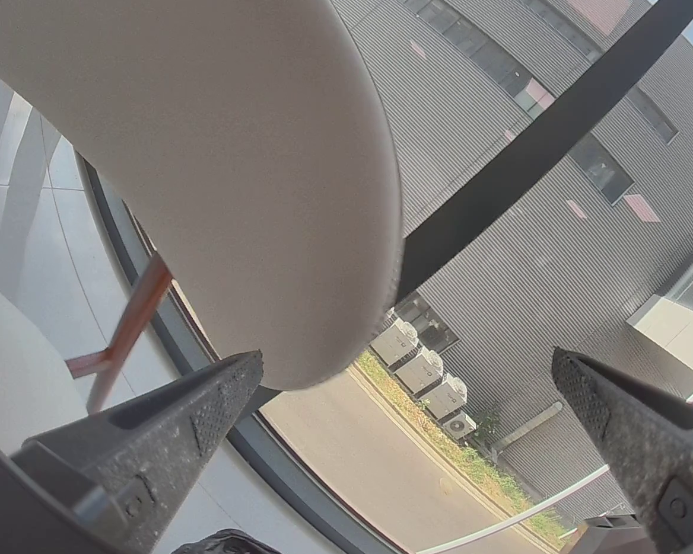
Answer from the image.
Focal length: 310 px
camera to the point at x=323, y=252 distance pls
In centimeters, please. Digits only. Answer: 13.1
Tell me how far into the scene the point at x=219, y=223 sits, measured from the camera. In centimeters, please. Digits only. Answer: 14.9
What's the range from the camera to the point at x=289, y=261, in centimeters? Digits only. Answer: 13.8
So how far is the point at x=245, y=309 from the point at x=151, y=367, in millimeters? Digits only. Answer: 744
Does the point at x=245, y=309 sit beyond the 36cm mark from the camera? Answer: no
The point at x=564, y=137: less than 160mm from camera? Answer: no
